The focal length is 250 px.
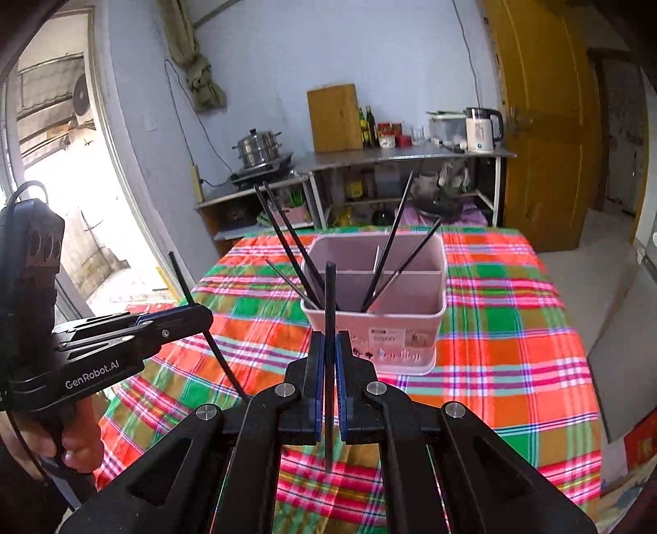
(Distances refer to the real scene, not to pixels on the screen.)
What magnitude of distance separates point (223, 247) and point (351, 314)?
1552 mm

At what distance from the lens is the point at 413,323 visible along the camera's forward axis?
22.7 cm

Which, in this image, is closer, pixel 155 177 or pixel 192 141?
pixel 155 177

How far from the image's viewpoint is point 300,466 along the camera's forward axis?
21.7 centimetres

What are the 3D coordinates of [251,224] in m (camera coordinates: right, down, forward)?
(-0.468, -0.317, 1.508)

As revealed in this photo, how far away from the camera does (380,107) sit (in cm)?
130.5

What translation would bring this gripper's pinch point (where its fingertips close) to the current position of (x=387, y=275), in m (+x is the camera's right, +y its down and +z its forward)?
(0.062, -0.036, 0.129)

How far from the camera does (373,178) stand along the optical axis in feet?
4.925

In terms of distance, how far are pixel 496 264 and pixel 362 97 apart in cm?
142.3

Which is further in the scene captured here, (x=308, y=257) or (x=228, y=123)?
(x=228, y=123)

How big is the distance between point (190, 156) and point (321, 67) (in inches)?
39.14

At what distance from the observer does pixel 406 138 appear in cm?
130.1

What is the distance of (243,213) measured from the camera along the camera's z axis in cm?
152.6

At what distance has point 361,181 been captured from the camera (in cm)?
151.6

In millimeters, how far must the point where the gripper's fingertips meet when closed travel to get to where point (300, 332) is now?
250

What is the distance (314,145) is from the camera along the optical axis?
4.932 ft

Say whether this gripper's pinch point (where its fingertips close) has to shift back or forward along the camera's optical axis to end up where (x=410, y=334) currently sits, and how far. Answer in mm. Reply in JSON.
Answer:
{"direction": "forward", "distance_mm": 112}

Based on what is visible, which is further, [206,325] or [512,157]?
[512,157]

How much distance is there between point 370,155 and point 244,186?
717mm

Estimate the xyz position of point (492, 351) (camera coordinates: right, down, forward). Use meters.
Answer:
(0.214, 0.098, 0.266)

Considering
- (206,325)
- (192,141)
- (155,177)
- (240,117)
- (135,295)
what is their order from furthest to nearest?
(135,295), (240,117), (192,141), (155,177), (206,325)

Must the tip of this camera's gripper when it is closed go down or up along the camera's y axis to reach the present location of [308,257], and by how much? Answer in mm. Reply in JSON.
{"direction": "up", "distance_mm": 56}

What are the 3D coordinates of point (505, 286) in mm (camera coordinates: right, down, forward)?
(287, 18, 331)

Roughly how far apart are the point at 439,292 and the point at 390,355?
0.297 ft

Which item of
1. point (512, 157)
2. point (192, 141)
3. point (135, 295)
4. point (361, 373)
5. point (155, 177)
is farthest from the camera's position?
point (135, 295)

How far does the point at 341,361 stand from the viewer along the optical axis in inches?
3.79

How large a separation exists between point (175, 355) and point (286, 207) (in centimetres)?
109.6
